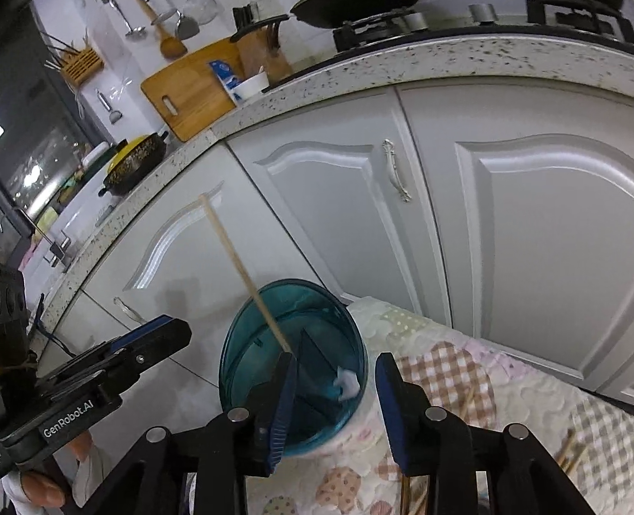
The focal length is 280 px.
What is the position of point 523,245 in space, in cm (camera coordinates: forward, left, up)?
(32.3, -29.7, 2.7)

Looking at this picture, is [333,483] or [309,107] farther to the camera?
[309,107]

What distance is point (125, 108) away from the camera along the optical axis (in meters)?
0.789

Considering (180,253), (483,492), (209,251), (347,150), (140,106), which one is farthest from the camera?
(140,106)

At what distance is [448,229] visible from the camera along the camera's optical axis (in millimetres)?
413

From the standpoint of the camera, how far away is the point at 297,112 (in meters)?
0.411

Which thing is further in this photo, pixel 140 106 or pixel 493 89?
pixel 140 106

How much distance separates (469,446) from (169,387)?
743mm

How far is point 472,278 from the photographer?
45.0cm

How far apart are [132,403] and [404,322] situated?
2.192ft

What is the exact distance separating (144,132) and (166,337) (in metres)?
1.102

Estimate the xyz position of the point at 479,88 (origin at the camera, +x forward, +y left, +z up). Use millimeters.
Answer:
(220, -166, 186)

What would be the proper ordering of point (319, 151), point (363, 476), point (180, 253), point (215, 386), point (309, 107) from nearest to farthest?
point (363, 476) → point (309, 107) → point (319, 151) → point (180, 253) → point (215, 386)

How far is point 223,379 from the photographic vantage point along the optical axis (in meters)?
0.198

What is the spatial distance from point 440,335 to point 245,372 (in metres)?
0.200

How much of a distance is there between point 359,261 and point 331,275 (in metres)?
0.183

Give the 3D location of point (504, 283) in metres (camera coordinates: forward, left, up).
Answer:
(0.400, -0.321, -0.035)

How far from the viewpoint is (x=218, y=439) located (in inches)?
2.47

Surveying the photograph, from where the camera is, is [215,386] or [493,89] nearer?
[493,89]

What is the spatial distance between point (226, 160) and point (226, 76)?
408mm

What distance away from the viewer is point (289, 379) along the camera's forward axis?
0.103 m

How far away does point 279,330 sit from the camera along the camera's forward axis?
0.227m

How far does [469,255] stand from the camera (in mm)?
418
